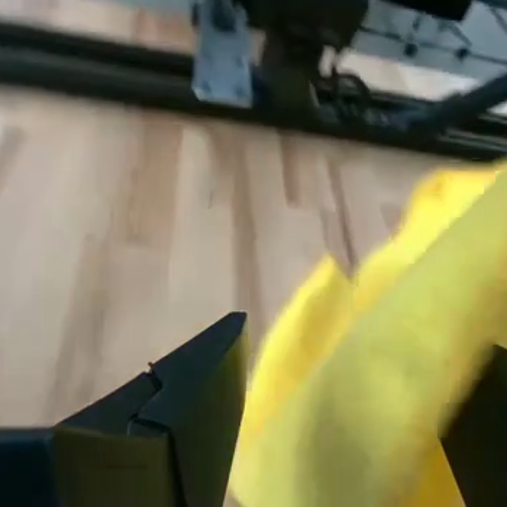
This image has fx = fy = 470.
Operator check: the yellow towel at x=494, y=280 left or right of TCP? For the yellow towel at x=494, y=280, it's right.
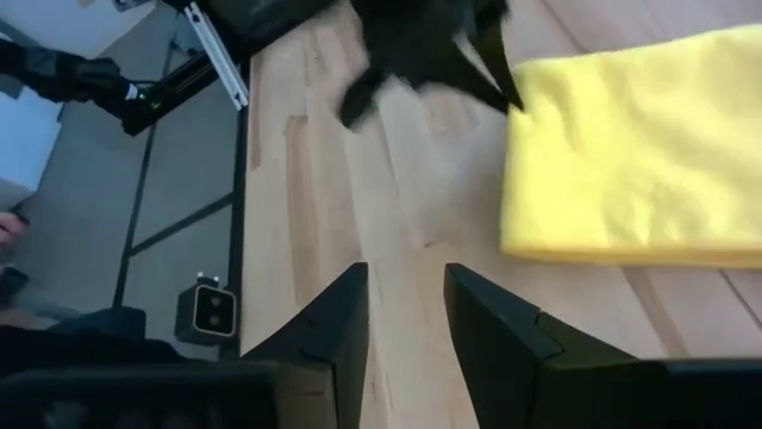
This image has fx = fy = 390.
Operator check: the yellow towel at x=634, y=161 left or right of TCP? For the yellow towel at x=634, y=161, it's right.
